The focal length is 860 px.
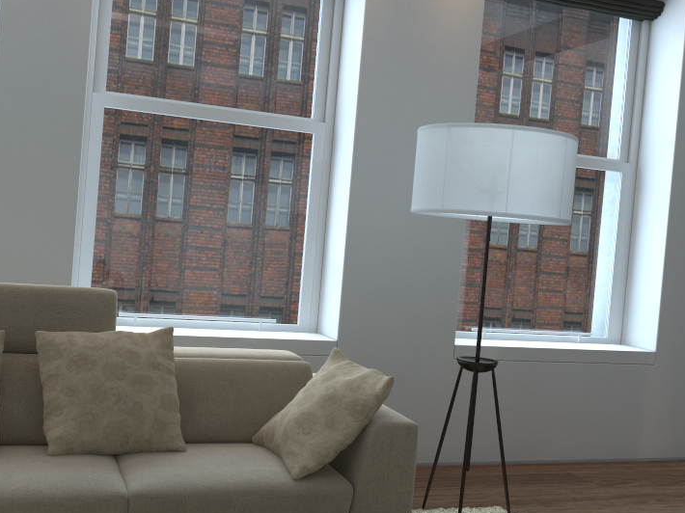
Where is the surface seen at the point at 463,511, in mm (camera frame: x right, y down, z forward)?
(552, 1163, 3895)

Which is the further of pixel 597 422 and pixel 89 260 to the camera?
pixel 597 422

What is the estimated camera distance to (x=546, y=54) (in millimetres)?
5275

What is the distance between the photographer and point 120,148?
4381 mm

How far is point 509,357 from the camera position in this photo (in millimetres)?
4870

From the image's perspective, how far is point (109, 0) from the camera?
4.35 m

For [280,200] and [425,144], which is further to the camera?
[280,200]

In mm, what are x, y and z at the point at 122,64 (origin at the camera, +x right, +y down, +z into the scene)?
(-1130, -987, 4399)

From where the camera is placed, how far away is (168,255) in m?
4.49

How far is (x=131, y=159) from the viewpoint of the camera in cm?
440

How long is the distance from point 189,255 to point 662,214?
289 cm

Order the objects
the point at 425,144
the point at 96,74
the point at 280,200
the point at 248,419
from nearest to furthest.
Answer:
the point at 248,419
the point at 425,144
the point at 96,74
the point at 280,200

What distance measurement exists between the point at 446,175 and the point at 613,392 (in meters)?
2.34

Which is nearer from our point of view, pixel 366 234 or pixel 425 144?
pixel 425 144

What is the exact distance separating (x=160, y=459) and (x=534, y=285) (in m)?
2.96

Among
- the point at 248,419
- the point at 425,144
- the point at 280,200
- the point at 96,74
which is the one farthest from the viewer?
the point at 280,200

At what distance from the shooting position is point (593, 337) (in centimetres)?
547

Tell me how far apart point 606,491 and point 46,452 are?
2908 millimetres

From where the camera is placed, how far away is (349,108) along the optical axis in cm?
456

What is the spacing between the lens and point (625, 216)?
550cm

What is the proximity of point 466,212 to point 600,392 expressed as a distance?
220 cm

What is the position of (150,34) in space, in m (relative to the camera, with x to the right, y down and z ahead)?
(-0.99, -1.15, 4.44)

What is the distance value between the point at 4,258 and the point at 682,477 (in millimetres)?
3851
